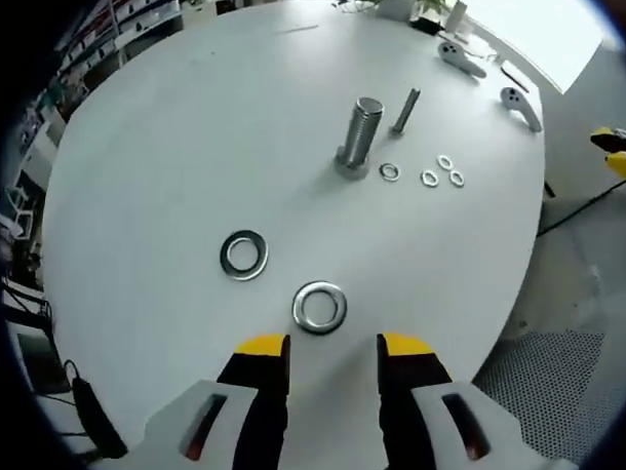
From the lens, the point at (314, 361) is about 12.7 centimetres away.
The point at (326, 296) lies at roughly 14.3 centimetres from the camera.
The point at (436, 82) lies at roughly 25.8 centimetres from the camera.
The point at (498, 265) and the point at (436, 82) are 31.2 centimetres apart.
From where the picture was taken, the point at (297, 330) is about 13.5 centimetres away.
The straight-line distance between the point at (495, 310) and the point at (314, 361) is 16.5 centimetres.
